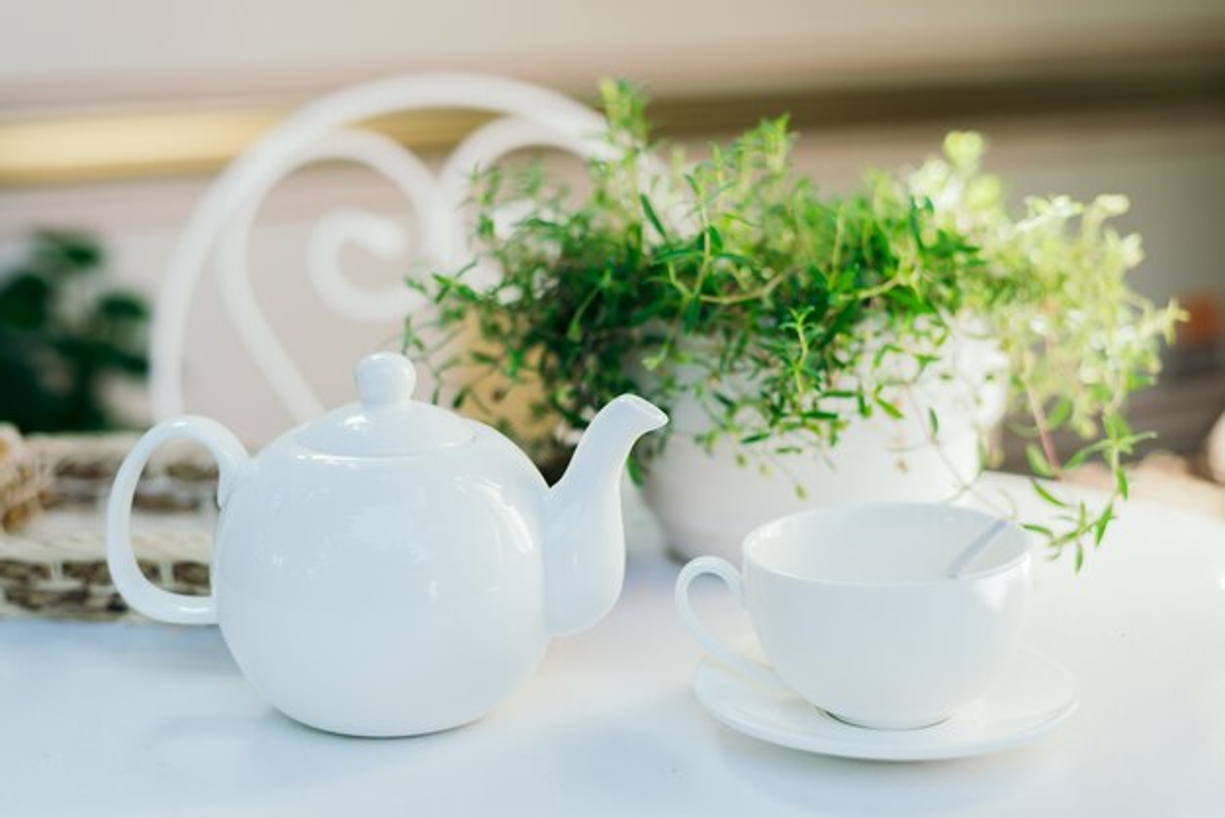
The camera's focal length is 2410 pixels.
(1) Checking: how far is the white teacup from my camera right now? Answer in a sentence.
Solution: It's roughly 909 millimetres from the lens.
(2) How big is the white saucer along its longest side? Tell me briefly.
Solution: Maybe 144 millimetres.
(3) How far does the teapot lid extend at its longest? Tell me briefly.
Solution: 68 millimetres end to end.
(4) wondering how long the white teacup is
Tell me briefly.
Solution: Around 133 millimetres long.
